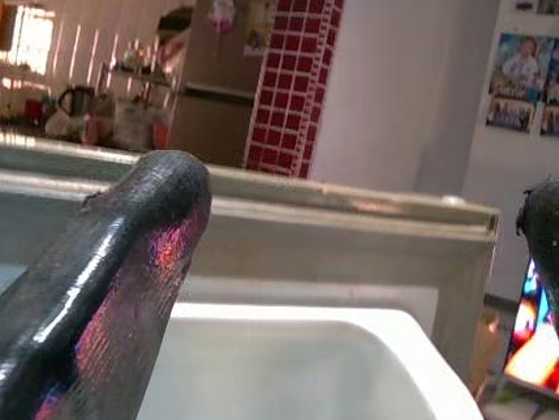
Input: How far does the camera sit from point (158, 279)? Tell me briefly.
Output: The camera depth at point (158, 279) is 3.2 in.
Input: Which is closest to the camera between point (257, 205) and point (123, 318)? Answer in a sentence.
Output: Between point (257, 205) and point (123, 318), the one closer to the camera is point (123, 318).
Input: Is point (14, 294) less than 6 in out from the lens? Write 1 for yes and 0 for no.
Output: 1
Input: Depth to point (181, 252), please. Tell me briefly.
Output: The distance from the camera to point (181, 252) is 3.5 in.
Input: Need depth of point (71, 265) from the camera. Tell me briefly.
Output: The photo places point (71, 265) at a depth of 2.6 in.
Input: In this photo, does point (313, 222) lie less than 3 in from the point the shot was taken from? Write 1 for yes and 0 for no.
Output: 0
